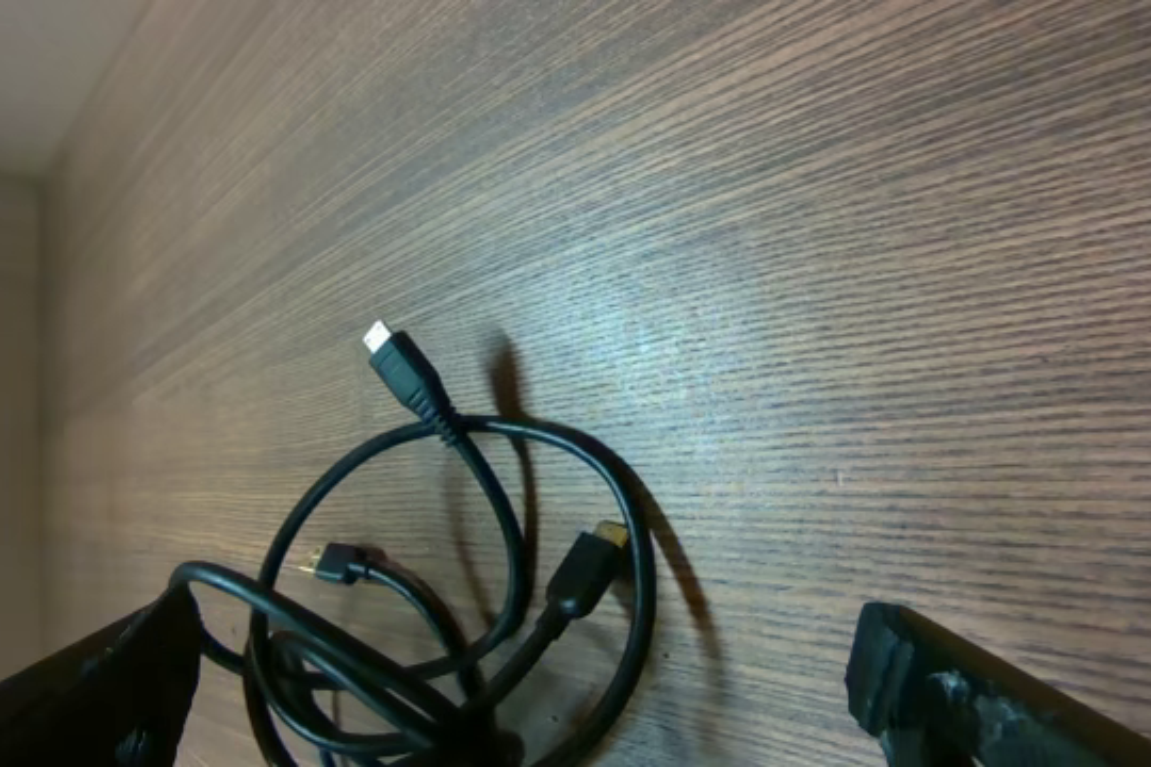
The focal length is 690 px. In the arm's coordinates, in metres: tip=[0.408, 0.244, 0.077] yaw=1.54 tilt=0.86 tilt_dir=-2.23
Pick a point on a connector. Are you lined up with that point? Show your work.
Connector: at (587, 574)
Where the gripper would land if lowered straight down: (794, 546)
Error right in the picture ≈ -0.050 m
Error up in the picture ≈ -0.013 m
Picture right, in the arm's axes = (cos(yaw), sin(yaw)) = (cos(1.54), sin(1.54)) = (0.031, 1.000)
Picture up, in the arm's axes = (-sin(yaw), cos(yaw)) = (-1.000, 0.031)
Move = error right * picture right + error up * picture up = -0.050 * (0.031, 1.000) + (-0.013) * (-1.000, 0.031) = (0.011, -0.050) m
Goal = tip + move = (0.408, 0.244) + (0.011, -0.050) = (0.419, 0.194) m
Distance to move = sqrt(0.011^2 + (-0.050)^2) = 0.051 m
Lined up (within 0.02 m)? 0.051 >= 0.02, so no
